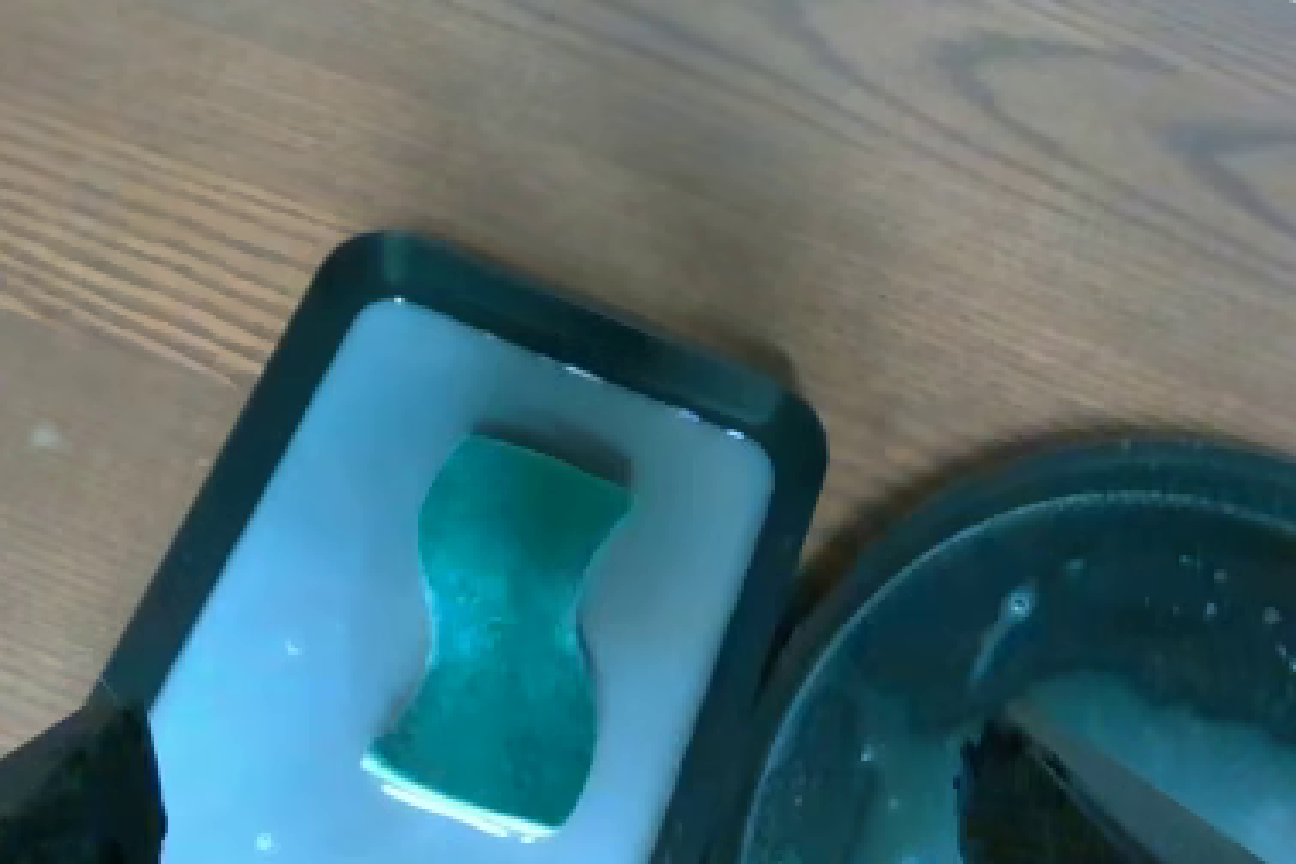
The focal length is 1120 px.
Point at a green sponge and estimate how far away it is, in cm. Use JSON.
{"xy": [481, 756], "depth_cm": 34.3}
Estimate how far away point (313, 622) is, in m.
0.383
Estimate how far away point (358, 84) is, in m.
0.465
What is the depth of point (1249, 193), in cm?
48.4
